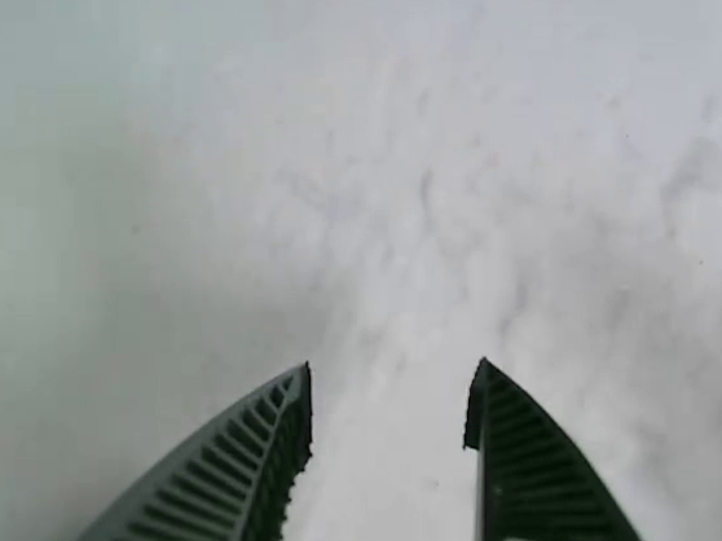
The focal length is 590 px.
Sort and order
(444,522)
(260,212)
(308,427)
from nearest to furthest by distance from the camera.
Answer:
(308,427) < (444,522) < (260,212)

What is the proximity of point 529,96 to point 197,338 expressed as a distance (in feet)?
0.428

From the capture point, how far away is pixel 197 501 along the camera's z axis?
86 millimetres

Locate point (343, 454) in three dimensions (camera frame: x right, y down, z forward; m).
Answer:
(-0.005, 0.053, 0.172)

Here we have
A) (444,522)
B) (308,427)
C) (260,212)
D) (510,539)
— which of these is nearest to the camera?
(510,539)

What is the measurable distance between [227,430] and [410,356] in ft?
0.276

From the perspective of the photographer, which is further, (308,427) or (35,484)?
(35,484)

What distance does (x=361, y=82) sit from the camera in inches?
7.73

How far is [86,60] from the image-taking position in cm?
20.3

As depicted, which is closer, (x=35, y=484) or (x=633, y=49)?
(x=35, y=484)

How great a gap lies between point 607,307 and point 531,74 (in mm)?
78

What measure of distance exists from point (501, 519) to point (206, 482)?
0.044 m

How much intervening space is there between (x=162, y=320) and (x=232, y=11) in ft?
0.361

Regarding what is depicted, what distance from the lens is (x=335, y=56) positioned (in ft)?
0.653

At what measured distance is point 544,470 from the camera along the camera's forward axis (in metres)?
0.093

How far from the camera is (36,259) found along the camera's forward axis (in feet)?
0.619

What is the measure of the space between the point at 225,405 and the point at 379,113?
0.105 metres

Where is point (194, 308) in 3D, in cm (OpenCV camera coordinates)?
(-5.2, 1.2, 18.2)

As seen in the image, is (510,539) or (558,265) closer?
(510,539)

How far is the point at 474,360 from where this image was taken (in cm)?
17.6

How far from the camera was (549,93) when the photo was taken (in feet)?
0.630

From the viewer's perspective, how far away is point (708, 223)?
0.181 metres

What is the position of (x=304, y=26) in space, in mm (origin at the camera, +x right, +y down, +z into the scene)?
(-19, -84, 202)
